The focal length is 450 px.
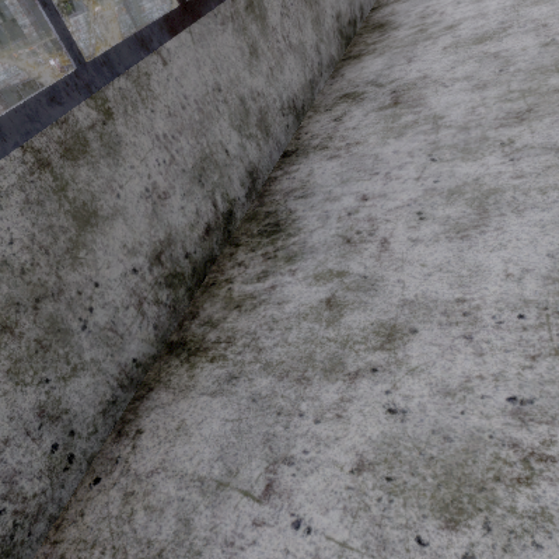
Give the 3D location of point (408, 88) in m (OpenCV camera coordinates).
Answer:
(0.78, -1.14, 2.80)

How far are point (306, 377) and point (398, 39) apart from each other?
327 cm

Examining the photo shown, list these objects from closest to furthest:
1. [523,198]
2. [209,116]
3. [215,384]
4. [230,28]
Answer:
[215,384], [523,198], [209,116], [230,28]

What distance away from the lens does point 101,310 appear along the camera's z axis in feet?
4.69

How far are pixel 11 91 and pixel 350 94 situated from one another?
62.8 m

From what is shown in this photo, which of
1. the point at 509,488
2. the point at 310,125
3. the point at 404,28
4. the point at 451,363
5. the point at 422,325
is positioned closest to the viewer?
the point at 509,488

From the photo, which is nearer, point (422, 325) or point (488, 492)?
point (488, 492)

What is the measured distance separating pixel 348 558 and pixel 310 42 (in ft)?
10.4

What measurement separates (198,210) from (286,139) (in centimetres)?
107

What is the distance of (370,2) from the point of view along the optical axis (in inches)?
188

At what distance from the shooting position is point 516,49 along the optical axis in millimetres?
2693

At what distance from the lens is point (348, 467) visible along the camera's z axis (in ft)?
3.51

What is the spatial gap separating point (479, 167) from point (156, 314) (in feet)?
4.69

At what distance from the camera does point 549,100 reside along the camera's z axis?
211 cm

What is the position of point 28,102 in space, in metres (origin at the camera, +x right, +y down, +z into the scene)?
(-0.69, -0.48, 1.26)

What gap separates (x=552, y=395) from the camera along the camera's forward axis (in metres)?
1.04

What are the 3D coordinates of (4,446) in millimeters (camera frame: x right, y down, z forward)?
(-703, 430, 1121)

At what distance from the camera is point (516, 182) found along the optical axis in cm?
172

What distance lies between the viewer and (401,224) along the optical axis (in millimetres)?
1762

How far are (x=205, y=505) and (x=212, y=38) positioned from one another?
193 centimetres

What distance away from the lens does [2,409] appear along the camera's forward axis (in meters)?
1.12

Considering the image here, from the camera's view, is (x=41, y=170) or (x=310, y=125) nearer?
(x=41, y=170)

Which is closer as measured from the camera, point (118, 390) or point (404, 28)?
point (118, 390)
